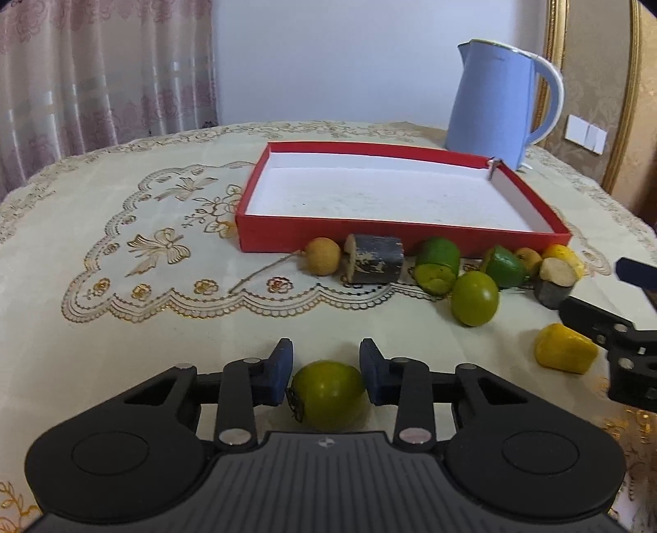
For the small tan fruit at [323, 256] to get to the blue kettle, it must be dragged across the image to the right.
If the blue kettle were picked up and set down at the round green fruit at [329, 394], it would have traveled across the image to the left.
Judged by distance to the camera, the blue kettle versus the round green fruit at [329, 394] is farther.
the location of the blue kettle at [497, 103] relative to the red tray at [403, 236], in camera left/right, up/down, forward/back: 0.226 m to the right, 0.253 m up and 0.172 m forward
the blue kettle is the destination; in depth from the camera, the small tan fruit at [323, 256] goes farther
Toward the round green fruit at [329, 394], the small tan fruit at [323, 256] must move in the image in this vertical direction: down.
